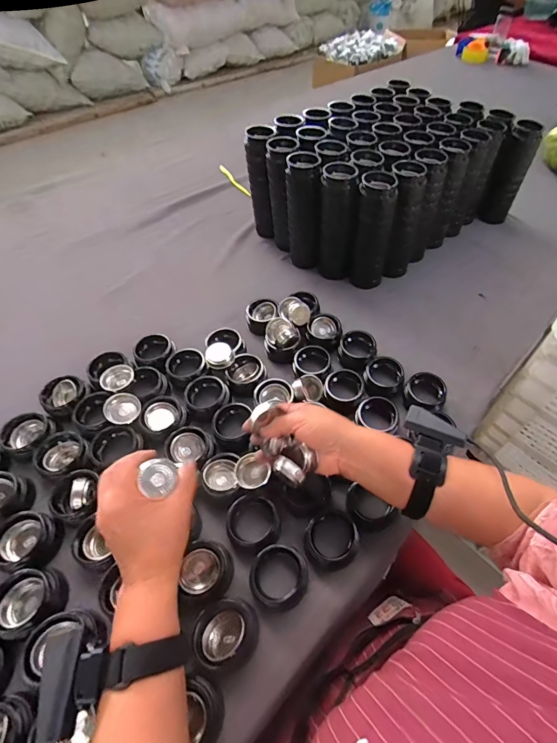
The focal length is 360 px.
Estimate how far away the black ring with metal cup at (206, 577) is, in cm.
41.3
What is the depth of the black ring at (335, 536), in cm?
44.4
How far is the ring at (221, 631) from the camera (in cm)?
37.9
